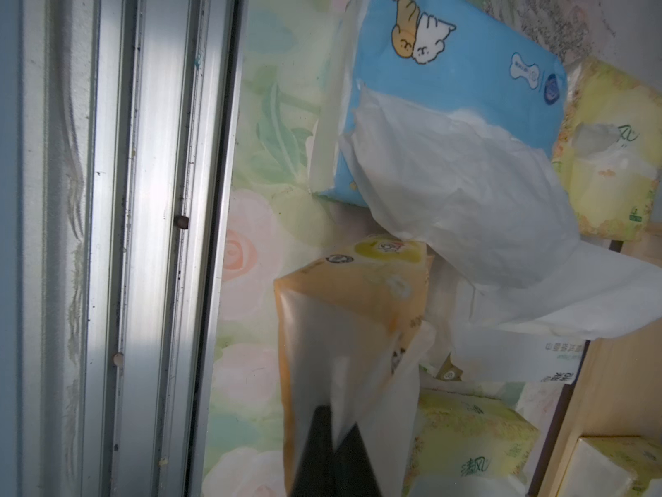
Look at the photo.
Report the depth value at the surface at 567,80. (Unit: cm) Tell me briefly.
Estimated at 17.4 cm.

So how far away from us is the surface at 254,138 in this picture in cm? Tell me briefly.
It's 17.4 cm away.

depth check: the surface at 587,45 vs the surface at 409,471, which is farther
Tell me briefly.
The surface at 587,45, by depth.

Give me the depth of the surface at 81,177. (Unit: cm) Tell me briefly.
15.0 cm or so.

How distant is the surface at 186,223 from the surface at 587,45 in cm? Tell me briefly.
Somewhere around 33.6 cm.

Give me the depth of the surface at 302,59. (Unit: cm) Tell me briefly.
Its depth is about 17.4 cm.

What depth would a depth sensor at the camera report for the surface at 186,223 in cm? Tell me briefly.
17.2 cm or so.

